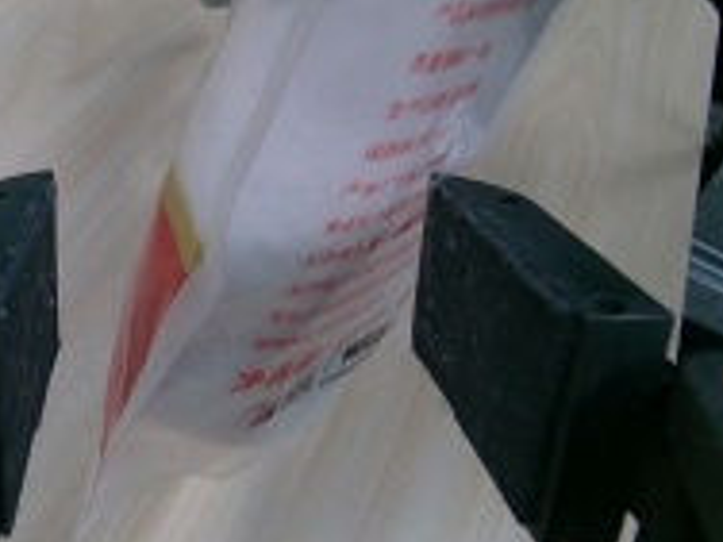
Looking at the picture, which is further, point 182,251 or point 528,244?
point 182,251

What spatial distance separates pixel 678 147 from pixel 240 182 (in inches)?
13.22

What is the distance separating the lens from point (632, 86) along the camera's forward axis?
429mm

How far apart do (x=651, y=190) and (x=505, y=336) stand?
309mm

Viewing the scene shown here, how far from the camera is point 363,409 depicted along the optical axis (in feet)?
0.863

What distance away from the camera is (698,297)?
4.282 ft

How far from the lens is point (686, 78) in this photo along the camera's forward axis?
450 millimetres

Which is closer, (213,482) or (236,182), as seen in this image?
(236,182)

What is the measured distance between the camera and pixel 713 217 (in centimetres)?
144.0

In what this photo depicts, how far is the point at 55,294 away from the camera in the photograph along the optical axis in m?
0.108

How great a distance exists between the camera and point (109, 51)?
0.321 meters

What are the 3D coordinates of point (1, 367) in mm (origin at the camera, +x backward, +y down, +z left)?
(-76, 9, 34)

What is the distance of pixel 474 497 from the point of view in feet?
0.851

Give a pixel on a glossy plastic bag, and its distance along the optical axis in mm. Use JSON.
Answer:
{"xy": [371, 144], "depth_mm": 116}

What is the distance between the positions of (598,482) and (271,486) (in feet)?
0.522

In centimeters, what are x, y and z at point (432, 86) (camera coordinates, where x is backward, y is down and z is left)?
(-11.5, -2.5, -0.9)

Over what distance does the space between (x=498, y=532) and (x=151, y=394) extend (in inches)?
5.94

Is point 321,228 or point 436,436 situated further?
point 436,436
